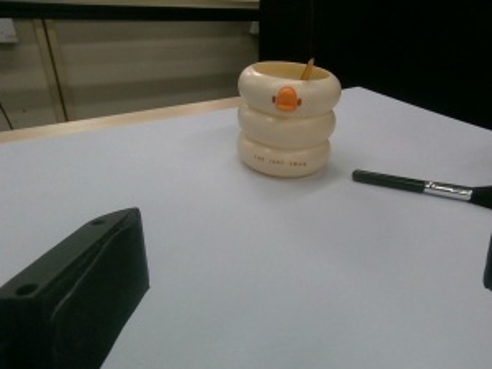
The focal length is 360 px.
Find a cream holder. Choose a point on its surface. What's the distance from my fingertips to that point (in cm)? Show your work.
Where the fingertips would meet: at (309, 221), depth ≈ 11.4 cm
Cream holder: at (289, 120), depth ≈ 33.5 cm
Forward = object depth − fingertip depth = 33.5 − 11.4 = 22.1 cm
Right of the fingertips ≈ 0.0 cm
Down from the fingertips ≈ -8.0 cm
Total distance = √(forward² + right² + down²) = √(22.1² + 0.0² + (-8.0)²) = 23.5 cm
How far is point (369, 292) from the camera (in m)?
0.242
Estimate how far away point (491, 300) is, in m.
0.244
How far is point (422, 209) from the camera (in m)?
0.340
